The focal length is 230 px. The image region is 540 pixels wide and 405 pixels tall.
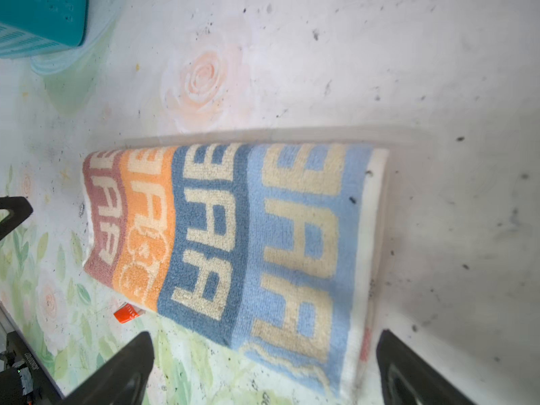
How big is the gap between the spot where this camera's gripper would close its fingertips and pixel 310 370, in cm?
4.4

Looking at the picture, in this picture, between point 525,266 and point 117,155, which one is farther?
point 117,155

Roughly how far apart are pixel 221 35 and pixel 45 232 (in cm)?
36.1

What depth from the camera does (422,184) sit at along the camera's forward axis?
10.8 centimetres

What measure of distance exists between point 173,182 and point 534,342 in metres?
0.193

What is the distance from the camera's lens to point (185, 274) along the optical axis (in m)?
0.157

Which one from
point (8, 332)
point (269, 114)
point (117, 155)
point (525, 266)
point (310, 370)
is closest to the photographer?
point (525, 266)

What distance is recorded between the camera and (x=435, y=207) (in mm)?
105

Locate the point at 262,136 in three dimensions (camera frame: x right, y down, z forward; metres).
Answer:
(-0.005, -0.040, 0.150)

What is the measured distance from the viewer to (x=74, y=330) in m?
0.279

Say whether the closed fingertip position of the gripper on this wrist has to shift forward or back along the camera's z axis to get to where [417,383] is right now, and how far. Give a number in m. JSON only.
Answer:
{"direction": "back", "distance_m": 0.025}

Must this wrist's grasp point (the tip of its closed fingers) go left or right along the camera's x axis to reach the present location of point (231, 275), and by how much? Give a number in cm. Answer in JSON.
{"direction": "left", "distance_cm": 2.1}

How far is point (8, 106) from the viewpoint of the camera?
0.392 metres

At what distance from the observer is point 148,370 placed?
0.281ft

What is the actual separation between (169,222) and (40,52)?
340 millimetres

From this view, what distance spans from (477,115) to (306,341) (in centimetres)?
12.4

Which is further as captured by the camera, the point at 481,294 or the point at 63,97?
the point at 63,97

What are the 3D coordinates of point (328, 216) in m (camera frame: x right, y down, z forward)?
(0.027, 0.006, 0.105)

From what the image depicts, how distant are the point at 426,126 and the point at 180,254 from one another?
161 millimetres

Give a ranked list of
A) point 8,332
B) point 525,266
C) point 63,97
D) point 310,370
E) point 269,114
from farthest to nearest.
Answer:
point 8,332 → point 63,97 → point 269,114 → point 310,370 → point 525,266

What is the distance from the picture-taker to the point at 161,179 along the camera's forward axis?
16.1 centimetres

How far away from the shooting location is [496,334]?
0.094m

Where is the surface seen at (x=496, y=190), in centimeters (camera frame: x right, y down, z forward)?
(9.3, -0.5, 9.6)

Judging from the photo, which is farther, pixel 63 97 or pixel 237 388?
pixel 63 97

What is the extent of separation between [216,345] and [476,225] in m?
0.172

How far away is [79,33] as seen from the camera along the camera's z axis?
0.838ft

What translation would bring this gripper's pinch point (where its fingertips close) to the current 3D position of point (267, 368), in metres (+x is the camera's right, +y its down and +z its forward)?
(0.001, 0.043, 0.047)
